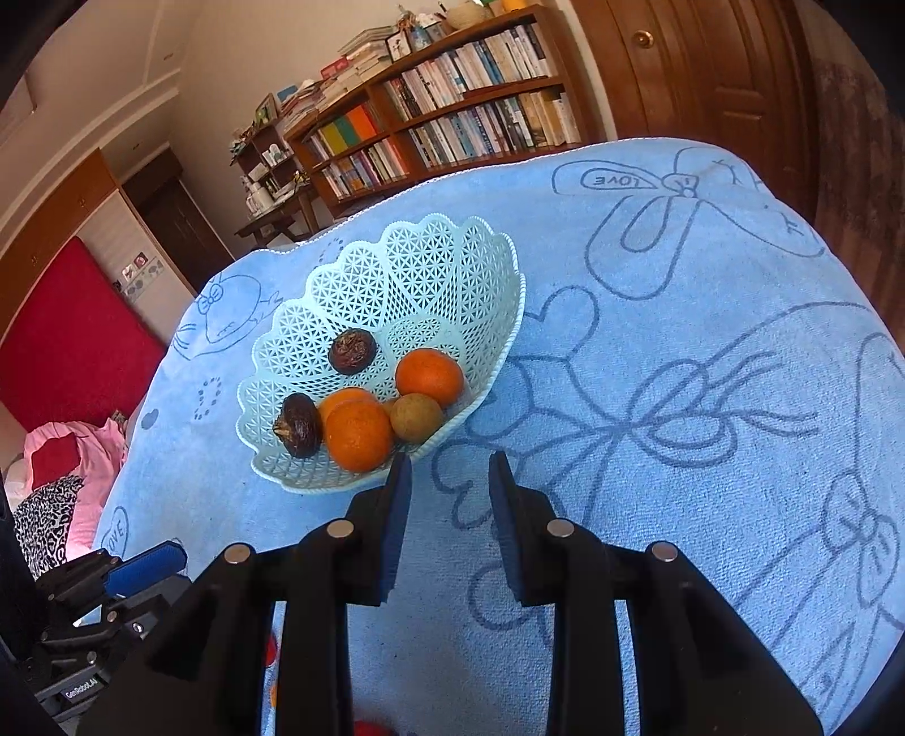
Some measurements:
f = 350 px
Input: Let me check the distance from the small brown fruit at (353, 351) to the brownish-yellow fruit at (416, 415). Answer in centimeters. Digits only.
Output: 10.2
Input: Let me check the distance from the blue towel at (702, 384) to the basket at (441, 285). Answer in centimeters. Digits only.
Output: 19.7
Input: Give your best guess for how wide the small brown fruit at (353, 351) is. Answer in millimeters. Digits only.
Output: 38
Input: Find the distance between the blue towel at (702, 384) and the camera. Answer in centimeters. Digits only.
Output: 14.9
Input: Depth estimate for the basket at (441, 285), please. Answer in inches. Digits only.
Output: 10.5
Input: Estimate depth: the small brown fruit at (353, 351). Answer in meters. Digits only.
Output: 0.250
